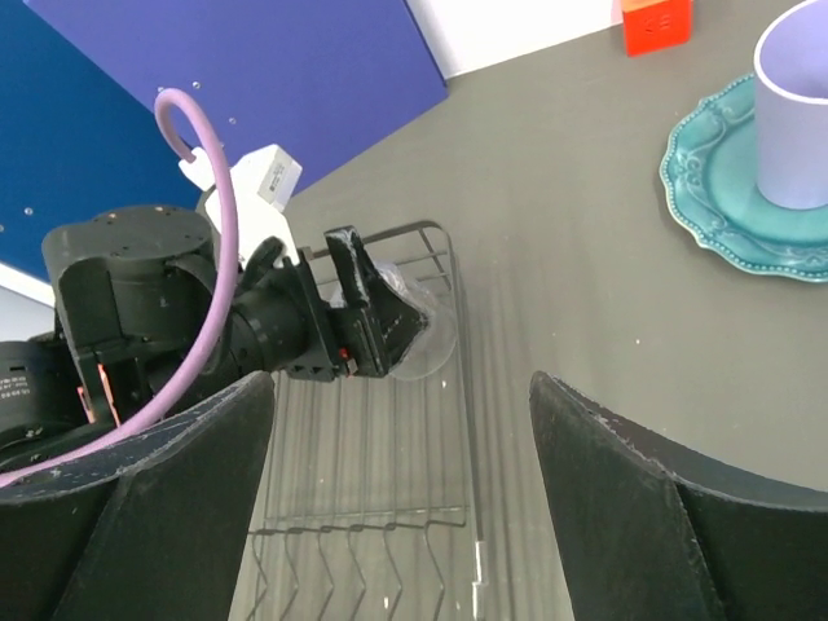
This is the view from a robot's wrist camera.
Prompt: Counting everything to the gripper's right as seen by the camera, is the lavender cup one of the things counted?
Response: yes

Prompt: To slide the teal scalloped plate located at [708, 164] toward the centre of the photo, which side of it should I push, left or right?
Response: right

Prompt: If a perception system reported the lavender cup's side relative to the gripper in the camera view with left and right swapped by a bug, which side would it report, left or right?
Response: left

